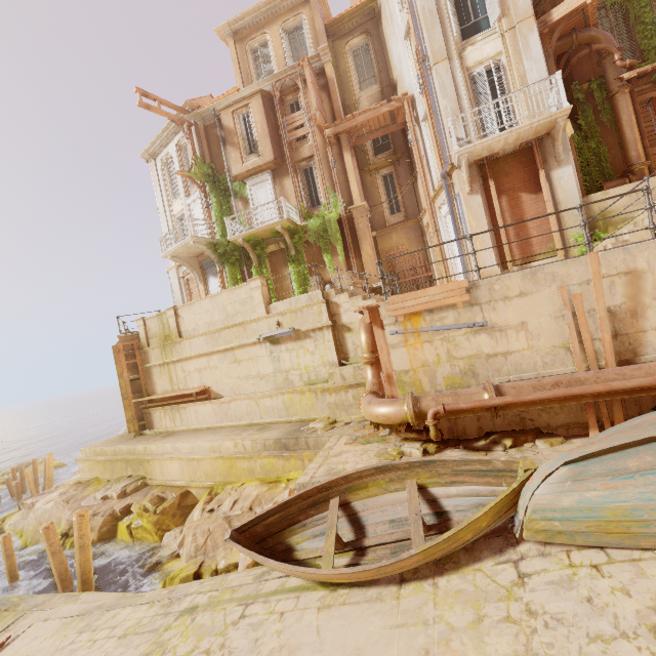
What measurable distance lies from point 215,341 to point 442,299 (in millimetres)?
10290

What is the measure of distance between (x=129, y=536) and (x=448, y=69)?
20397mm

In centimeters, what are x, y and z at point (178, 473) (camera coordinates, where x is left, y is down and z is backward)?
(574, 558, -1262)

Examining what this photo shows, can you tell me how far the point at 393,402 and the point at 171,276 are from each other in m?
20.9

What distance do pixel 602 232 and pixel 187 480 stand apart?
16.8 metres

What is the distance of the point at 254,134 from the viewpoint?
18516 mm

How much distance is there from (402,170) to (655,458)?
57.2 feet

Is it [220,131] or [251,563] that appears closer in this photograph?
[251,563]

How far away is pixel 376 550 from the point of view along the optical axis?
18.6 ft

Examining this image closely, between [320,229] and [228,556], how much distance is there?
47.3 ft

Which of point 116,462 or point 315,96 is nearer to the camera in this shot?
point 116,462

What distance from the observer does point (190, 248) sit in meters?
19.5

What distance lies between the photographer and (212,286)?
821 inches

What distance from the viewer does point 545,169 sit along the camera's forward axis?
11031 millimetres

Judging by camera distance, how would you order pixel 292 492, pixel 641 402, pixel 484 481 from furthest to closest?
pixel 292 492
pixel 641 402
pixel 484 481

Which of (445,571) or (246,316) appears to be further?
(246,316)

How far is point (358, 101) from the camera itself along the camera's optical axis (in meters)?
18.8

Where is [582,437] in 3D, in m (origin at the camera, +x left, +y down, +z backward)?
(-4.81, 2.06, -6.20)

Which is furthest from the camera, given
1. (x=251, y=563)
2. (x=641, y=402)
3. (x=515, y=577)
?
(x=251, y=563)

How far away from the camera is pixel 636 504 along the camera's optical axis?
379 centimetres

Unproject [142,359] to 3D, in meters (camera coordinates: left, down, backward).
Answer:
(9.32, 1.57, -16.52)

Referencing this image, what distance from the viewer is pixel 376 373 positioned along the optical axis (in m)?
8.76

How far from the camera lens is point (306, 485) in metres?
6.77
